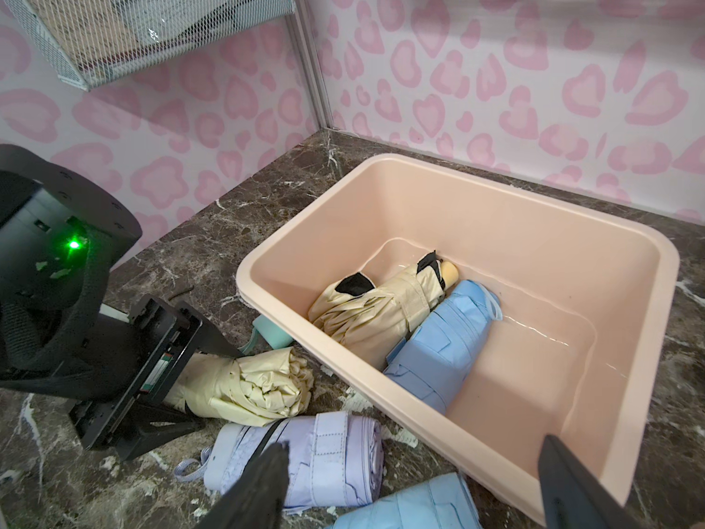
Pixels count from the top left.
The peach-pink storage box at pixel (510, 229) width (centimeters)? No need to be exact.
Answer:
My estimate is 29 cm.
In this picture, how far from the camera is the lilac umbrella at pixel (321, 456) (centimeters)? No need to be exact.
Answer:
Approximately 26 cm.
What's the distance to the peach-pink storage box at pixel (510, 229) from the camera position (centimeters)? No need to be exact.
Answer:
31 cm, roughly.
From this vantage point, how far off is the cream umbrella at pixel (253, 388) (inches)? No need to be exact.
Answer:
Close to 11 in.
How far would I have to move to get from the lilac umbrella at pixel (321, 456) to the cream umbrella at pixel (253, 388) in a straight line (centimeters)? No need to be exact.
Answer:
9 cm or so.
